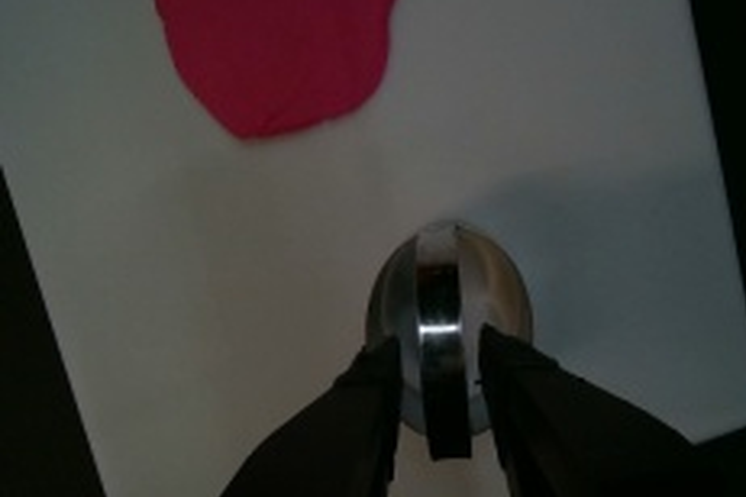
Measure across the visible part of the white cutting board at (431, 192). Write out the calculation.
Real size ≈ 25.8 cm
Opposite edges: (38, 267), (711, 139)
Size in pixels = √((711 - 38)² + (267 - 139)²) = 685 px
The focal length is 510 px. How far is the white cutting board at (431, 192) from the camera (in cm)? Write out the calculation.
Depth = focal length × real size / size in pixels = 510 × 25.8 / 685 = 19.2 cm
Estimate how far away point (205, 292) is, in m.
0.194
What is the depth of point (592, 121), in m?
0.181
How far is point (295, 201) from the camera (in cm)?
18.9
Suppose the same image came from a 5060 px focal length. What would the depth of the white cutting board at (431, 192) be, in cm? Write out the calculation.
Depth = focal length × real size / size in pixels = 5060 × 25.8 / 685 = 190.6 cm
